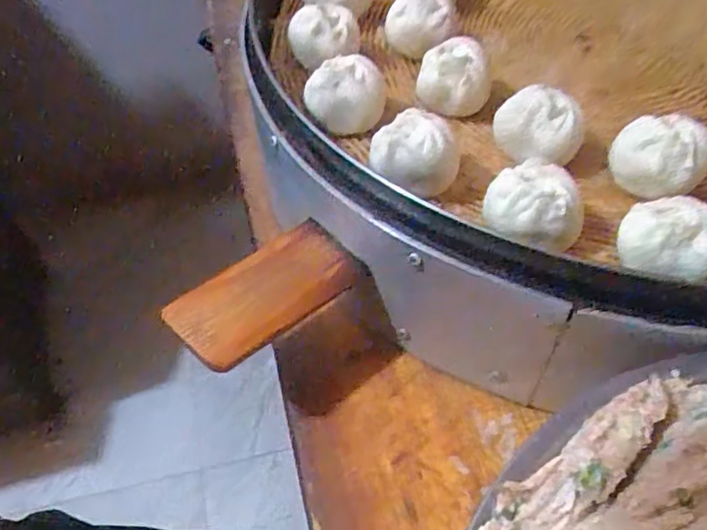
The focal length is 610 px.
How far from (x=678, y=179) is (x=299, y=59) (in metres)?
0.22

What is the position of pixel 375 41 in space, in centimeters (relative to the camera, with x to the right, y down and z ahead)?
(1.4, -13.7, 37.3)

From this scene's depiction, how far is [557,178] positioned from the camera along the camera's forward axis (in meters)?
0.26

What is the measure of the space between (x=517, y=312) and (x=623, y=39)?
0.720 ft

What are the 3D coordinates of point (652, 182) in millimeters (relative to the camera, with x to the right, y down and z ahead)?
(138, -38, 283)

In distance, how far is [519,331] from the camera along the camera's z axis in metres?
0.26

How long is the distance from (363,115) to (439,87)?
4.1 cm

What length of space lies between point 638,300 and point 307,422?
0.16 metres

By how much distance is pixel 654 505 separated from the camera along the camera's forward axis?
17.8cm

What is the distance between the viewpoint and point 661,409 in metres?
0.20

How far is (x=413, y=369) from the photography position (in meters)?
0.32

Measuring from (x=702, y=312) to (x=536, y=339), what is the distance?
0.204 feet

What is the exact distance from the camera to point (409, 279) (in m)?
0.27

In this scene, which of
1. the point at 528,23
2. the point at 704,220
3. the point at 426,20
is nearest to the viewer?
the point at 704,220

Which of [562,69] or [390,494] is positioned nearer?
[390,494]

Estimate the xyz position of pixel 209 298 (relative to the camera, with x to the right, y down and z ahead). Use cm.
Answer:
(-6.5, 1.5, 27.6)

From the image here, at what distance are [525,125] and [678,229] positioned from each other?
0.09 m

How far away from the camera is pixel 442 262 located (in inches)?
9.96

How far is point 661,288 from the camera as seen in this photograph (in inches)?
8.76

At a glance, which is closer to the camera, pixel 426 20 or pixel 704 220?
pixel 704 220

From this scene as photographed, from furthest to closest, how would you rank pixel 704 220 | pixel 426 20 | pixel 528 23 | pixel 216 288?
1. pixel 528 23
2. pixel 426 20
3. pixel 216 288
4. pixel 704 220

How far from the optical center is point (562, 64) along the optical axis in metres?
0.37

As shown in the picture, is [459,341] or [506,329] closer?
[506,329]
